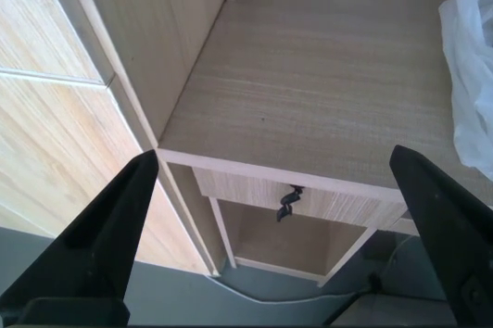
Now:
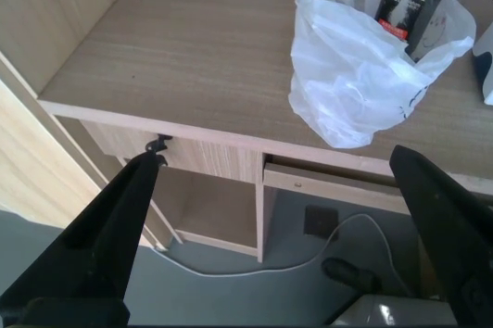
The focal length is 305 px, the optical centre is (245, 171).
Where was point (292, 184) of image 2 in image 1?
hidden
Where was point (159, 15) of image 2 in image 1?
[267, 43]
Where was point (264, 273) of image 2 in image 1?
[324, 299]
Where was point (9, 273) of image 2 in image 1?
hidden
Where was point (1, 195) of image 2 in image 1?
[55, 227]
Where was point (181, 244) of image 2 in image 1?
[234, 269]
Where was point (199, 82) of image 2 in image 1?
[341, 127]
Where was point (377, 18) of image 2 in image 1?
out of view
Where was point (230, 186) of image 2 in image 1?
hidden
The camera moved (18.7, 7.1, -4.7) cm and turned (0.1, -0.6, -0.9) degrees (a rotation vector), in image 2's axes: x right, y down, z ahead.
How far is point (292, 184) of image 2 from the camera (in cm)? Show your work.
Match in image 1: hidden, so can't triangulate
Depth ~ 47.9 cm
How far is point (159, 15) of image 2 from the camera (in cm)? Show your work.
Match in image 1: (267, 43)
Lens distortion: small
Corrected for the turn = (267, 43) rotated by (-0.1, 0.6, 0.9) degrees = (272, 44)
Shift in x = 272 - 159 = 113 px
Pixels from centre = 272 - 245 = 27 px
Depth = (focal length * move right - pixels from centre * move ahead) / shift = (305 * 18.7 - 27 * (-4.7)) / 113 = (5703.5 - (-126.9)) / 113 = 5830.4 / 113 = 51.6 cm
